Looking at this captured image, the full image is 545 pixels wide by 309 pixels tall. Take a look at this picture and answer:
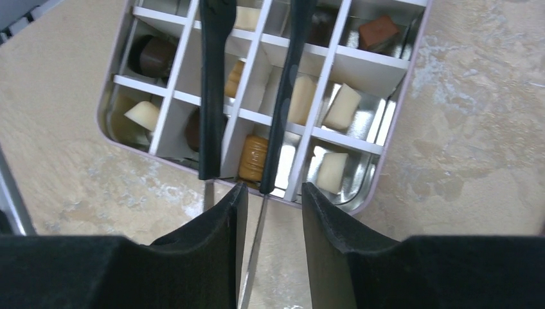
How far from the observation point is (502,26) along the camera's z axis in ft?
0.624

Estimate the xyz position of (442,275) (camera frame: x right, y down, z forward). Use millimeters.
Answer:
(19, 13, 31)

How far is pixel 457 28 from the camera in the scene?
195 millimetres

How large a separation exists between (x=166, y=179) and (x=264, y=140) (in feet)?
0.313

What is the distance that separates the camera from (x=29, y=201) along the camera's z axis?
10.13 inches

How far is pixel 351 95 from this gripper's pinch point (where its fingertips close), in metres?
0.078

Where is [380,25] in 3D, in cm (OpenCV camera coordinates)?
(6.3, -8.1, 16.8)

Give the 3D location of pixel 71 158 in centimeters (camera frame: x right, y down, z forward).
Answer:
(-18.6, -0.1, 25.0)

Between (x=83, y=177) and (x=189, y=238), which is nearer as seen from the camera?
(x=189, y=238)

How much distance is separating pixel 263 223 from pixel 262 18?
14.3 cm

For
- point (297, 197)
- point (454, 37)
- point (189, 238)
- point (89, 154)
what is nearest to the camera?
point (189, 238)

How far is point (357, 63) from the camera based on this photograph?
6.45 inches

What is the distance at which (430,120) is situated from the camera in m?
0.197

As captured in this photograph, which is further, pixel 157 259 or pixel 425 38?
pixel 425 38

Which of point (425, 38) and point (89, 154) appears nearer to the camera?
point (425, 38)

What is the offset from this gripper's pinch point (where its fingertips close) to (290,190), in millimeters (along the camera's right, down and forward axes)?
(9, 3, 10)

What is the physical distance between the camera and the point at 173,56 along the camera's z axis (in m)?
0.200

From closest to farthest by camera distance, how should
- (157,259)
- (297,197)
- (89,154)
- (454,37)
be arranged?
(157,259) → (297,197) → (454,37) → (89,154)

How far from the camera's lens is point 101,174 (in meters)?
0.244

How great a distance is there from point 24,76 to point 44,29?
48 mm

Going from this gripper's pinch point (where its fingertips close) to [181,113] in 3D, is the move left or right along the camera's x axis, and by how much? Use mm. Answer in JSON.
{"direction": "left", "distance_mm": 63}

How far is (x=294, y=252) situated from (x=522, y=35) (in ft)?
0.722

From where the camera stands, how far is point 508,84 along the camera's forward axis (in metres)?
0.189

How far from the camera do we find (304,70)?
187mm

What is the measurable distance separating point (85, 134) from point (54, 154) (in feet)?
0.124

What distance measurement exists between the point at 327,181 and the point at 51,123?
0.842ft

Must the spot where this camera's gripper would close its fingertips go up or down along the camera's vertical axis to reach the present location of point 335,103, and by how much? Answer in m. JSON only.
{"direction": "up", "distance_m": 0.050}
